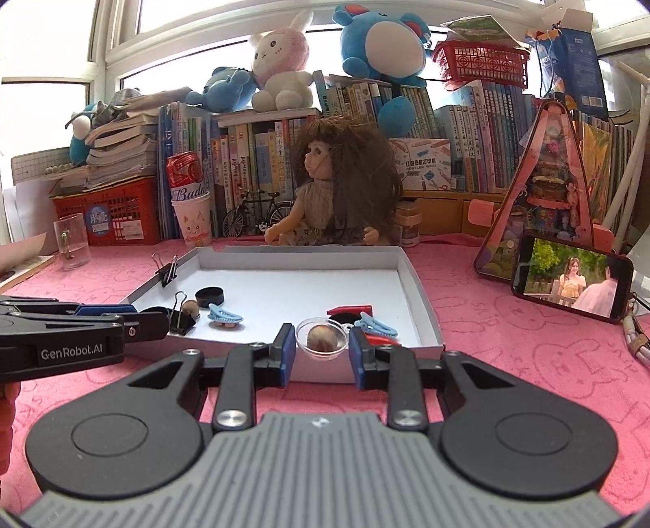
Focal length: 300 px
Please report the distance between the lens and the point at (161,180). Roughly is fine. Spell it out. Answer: Fifty-seven centimetres.
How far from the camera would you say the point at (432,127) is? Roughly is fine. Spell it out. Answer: Fifty-four centimetres.
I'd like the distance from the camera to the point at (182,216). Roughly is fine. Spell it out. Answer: Fifty-two centimetres.
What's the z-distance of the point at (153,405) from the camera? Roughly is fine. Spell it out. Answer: Five centimetres.
